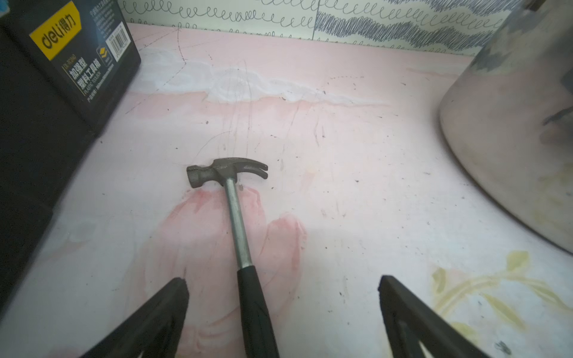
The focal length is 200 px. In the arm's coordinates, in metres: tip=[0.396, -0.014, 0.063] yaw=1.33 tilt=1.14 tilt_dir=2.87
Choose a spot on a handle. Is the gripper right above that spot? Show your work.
Handle: pixel (257, 332)
Going straight down, the gripper lands at: (278, 303)
Offset right in the image ≈ -0.013 m
Offset up in the image ≈ -0.015 m
Image right, in the arm's axes = (cos(yaw), sin(yaw)) = (cos(1.33), sin(1.33)) = (0.238, 0.971)
Image up, in the arm's axes = (-sin(yaw), cos(yaw)) = (-0.971, 0.238)
Move = offset right × image right + offset up × image up = -0.013 × (0.238, 0.971) + (-0.015) × (-0.971, 0.238) = (0.011, -0.016) m
New position = tip + move = (0.396, -0.014) + (0.011, -0.016) = (0.407, -0.030) m
Distance to move = √(0.011² + (-0.016)²) = 0.019 m
Lined up (within 0.02 m)? 0.019 < 0.02, so yes
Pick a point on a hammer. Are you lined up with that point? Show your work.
Hammer: pixel (221, 172)
Going straight down, the gripper lands at: (278, 303)
Offset right in the image ≈ -0.048 m
Offset up in the image ≈ 0.084 m
Image right, in the arm's axes = (cos(yaw), sin(yaw)) = (cos(1.33), sin(1.33)) = (0.238, 0.971)
Image up, in the arm's axes = (-sin(yaw), cos(yaw)) = (-0.971, 0.238)
Move = offset right × image right + offset up × image up = -0.048 × (0.238, 0.971) + 0.084 × (-0.971, 0.238) = (-0.093, -0.027) m
New position = tip + move = (0.396, -0.014) + (-0.093, -0.027) = (0.303, -0.041) m
Distance to move = √((-0.093)² + (-0.027)²) = 0.097 m
Lined up (within 0.02 m)? 0.097 ≥ 0.02, so no
